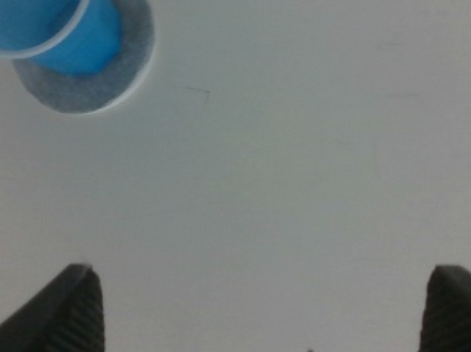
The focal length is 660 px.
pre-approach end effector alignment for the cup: left by 11.2cm, up by 0.6cm
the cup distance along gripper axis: 27.1cm
